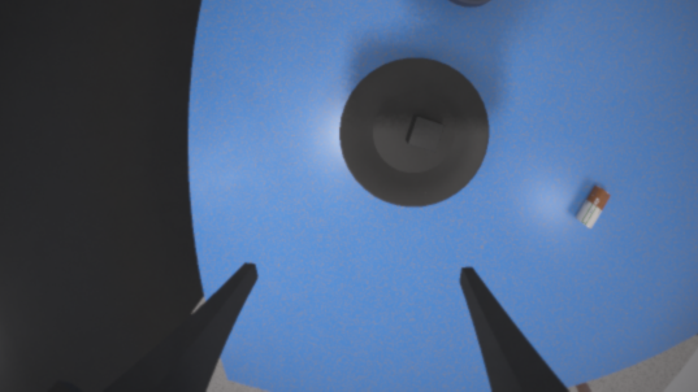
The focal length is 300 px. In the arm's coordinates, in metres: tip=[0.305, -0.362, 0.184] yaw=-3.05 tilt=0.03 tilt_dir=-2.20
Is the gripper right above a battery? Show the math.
Battery: at (593, 207)
Where the gripper would land: (370, 146)
Error right in the image ≈ 0.334 m
Error up in the image ≈ -0.088 m
Image right, in the arm's axes = (cos(yaw), sin(yaw)) = (cos(-3.05), sin(-3.05)) = (-0.996, -0.091)
Image up, in the arm's axes = (-sin(yaw), cos(yaw)) = (0.091, -0.996)
Move = error right · image right + error up · image up = 0.334 · (-0.996, -0.091) + (-0.088) · (0.091, -0.996) = (-0.341, 0.057) m
Target = tip + move = (0.305, -0.362) + (-0.341, 0.057) = (-0.036, -0.305) m
Distance to move = √((-0.341)² + 0.057²) = 0.346 m
Lined up (within 0.02 m)? 0.346 ≥ 0.02, so no
